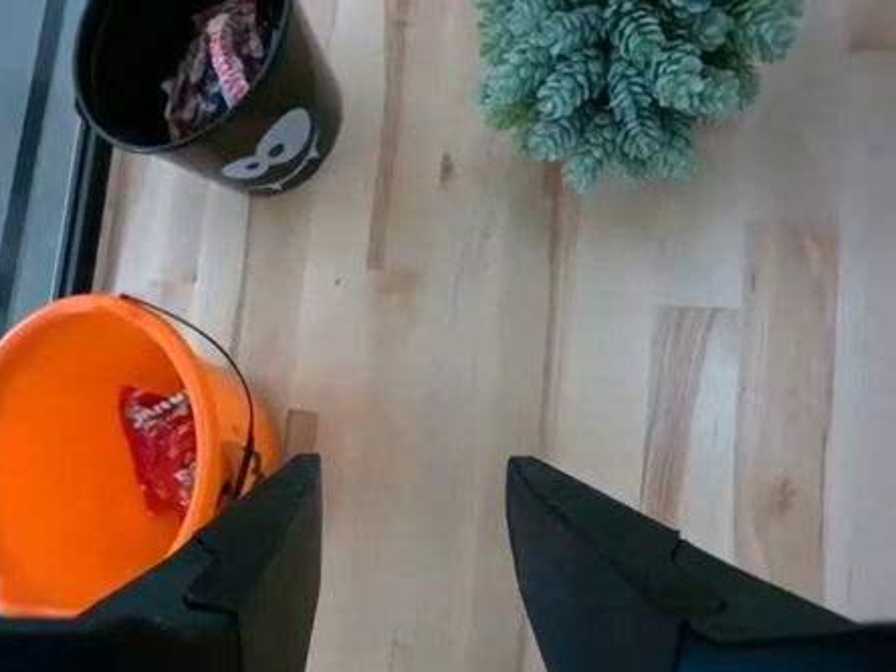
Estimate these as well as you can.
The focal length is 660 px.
> You're trying to reach the orange bucket at x=89, y=465. Move left or right?
left
> How far ahead of the fingertips, in the direction they point, is the orange bucket at x=89, y=465?
27.1 centimeters
